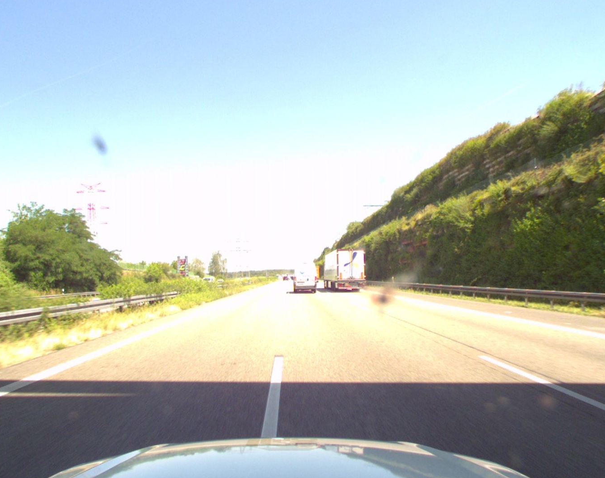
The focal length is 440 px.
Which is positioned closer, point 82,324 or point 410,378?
point 410,378

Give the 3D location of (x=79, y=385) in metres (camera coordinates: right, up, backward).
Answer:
(-3.19, -2.06, -5.87)

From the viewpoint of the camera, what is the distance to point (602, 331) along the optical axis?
11191mm

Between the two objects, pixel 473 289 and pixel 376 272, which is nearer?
pixel 473 289

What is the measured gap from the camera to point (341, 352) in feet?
27.7

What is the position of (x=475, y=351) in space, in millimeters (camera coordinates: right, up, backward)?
(3345, -2181, -8618)

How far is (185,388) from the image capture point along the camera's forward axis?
5.70 m

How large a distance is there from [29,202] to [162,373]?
2153 inches

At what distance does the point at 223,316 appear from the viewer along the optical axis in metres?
16.7

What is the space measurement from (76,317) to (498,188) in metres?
28.1

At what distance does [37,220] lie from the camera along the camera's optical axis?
2000 inches

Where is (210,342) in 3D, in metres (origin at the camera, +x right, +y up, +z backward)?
(-2.17, -2.39, -9.89)

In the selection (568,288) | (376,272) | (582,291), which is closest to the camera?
(582,291)

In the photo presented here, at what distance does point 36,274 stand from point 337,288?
112 feet

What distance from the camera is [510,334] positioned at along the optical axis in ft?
35.5

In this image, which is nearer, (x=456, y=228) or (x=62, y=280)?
(x=456, y=228)

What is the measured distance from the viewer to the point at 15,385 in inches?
234

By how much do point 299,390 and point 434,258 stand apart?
3944cm

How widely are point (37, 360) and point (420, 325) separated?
9.87 m

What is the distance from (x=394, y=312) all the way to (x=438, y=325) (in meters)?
4.34

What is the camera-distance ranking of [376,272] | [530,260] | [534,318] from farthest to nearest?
[376,272], [530,260], [534,318]

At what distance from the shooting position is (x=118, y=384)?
19.4 ft

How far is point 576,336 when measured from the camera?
1047 cm
